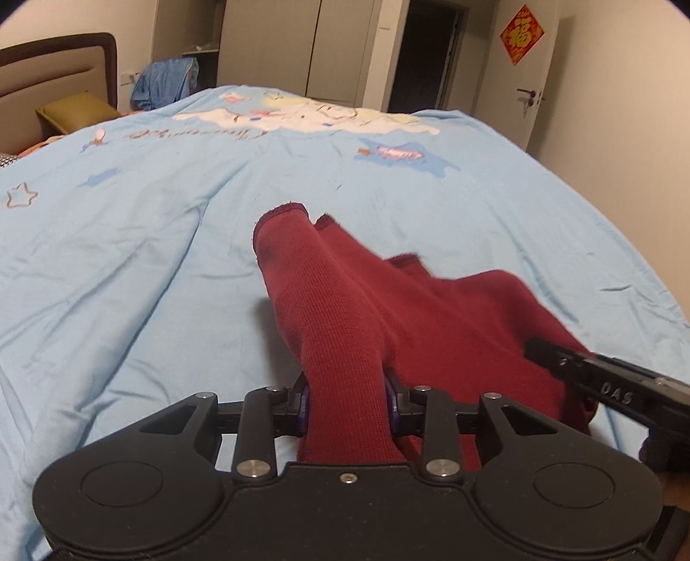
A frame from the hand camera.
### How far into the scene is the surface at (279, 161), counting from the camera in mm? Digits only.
565

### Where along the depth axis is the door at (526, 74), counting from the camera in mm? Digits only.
1613

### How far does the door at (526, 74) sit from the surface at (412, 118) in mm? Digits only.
1265

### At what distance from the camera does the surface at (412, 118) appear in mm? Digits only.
1260

